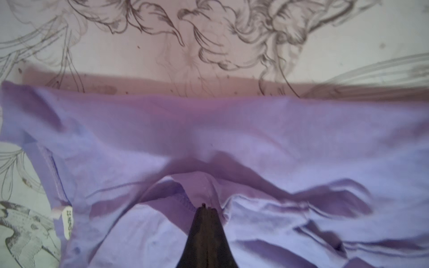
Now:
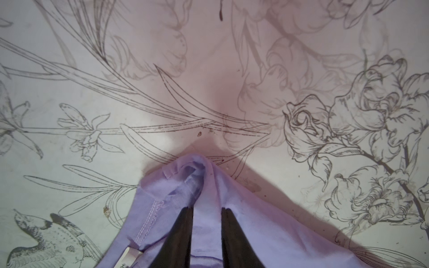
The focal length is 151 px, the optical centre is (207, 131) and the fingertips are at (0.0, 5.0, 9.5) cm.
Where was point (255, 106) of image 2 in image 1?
[32, 9]
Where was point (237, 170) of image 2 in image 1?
[77, 83]
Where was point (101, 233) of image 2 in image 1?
[39, 203]
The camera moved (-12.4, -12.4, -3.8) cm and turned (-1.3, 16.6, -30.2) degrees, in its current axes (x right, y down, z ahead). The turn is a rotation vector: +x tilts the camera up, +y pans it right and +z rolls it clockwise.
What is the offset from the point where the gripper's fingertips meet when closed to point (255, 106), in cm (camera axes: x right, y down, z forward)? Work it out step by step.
Match in image 1: (32, 9)
Lens distortion: small
Without the rotation = (32, 9) rotated by (1.3, -16.6, 30.2) degrees = (25, -173)
Shift in y = -173 − 106 = -279 px
Pixels from centre = -173 − 131 = -304 px
Depth = (focal length × move down − pixels from centre × move ahead) ÷ shift = (151 × (-12.4) − (-304) × (-3.8)) ÷ (-279) = (-1872.4 − 1155.2) ÷ (-279) = -3027.6 ÷ (-279) = 10.9 cm
Right of the camera = (x − centre x) × depth ÷ focal length = (255 − 207) × 10.9 ÷ 151 = 3.5 cm
Down from the camera = (y − centre y) × depth ÷ focal length = (106 − 131) × 10.9 ÷ 151 = -1.8 cm
From the fingertips = (right, down, depth) − fingertips = (3.5, -1.8, 10.9) − (0.0, 5.0, 9.5) = (3.5, -6.8, 1.4) cm
If I closed now, would that point be between the fingertips? no
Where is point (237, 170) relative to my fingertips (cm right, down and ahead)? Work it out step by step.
Match in image 1: (77, 83)
Lens distortion: small
Without the rotation = (77, 83) rotated by (1.3, -16.6, 30.2) degrees = (39, -32)
Shift in y = -32 − 170 = -202 px
Pixels from centre = -32 − 131 = -163 px
Depth = (focal length × move down − pixels from centre × move ahead) ÷ shift = (151 × (-12.4) − (-163) × (-3.8)) ÷ (-202) = (-1872.4 − 619.4) ÷ (-202) = -2491.8 ÷ (-202) = 12.3 cm
Right of the camera ≈ 2.4 cm
Down from the camera ≈ 3.0 cm
From the fingertips = (right, down, depth) − fingertips = (2.4, 3.0, 12.3) − (0.0, 5.0, 9.5) = (2.4, -2.0, 2.8) cm
If I closed now, would that point be between the fingertips? no
